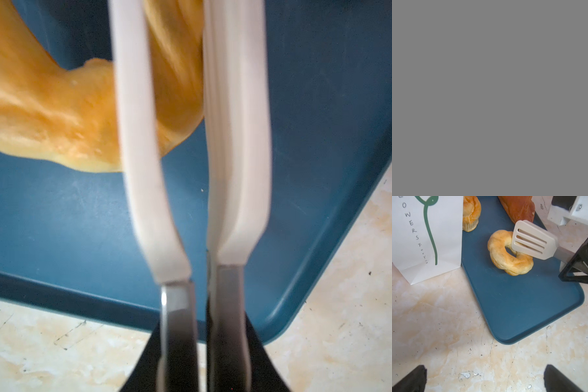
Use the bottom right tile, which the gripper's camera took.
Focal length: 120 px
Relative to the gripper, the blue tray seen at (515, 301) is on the right.
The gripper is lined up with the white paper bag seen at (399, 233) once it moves 10.1 centimeters left and 9.2 centimeters up.
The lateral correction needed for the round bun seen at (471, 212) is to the left.
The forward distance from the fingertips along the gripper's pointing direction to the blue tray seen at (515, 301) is 18.8 centimeters.
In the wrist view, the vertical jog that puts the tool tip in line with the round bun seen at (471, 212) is 13.3 centimeters up.
